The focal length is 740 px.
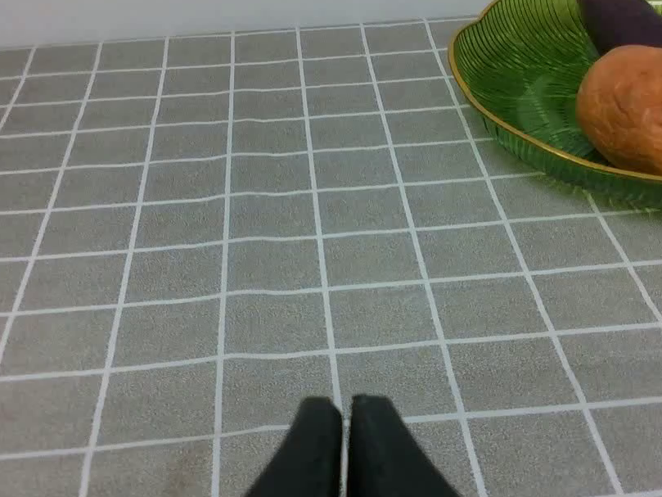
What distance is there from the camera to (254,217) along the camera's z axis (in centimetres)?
38.2

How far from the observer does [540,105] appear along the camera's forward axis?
44.7cm

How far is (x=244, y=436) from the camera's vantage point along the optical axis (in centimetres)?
27.5

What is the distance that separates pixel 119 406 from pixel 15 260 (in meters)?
0.11

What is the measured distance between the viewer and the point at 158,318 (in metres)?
0.32

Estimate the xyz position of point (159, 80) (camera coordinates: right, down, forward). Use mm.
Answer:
(-115, -113, 503)

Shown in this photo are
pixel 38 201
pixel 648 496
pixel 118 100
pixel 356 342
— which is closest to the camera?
pixel 648 496

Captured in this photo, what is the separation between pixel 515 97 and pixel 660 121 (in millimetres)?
116

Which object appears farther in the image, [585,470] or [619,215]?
[619,215]

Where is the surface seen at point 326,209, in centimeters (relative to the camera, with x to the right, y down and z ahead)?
(-0.3, -2.1, 38.7)

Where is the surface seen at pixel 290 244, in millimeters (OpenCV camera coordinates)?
(-20, -2, 364)

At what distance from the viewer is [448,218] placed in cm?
37.9

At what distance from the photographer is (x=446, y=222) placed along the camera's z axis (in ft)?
1.24

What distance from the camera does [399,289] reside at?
33.7cm

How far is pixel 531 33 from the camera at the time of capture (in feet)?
1.53

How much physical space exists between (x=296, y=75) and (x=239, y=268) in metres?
0.20

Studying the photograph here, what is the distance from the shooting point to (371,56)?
1.725 ft

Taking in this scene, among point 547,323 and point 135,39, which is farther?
point 135,39

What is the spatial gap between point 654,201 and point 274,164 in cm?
19.8

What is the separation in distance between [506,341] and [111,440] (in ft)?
0.54

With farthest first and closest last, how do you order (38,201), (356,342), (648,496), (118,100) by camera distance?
(118,100)
(38,201)
(356,342)
(648,496)

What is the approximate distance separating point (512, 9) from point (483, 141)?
0.09 metres

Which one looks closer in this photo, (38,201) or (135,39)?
(38,201)
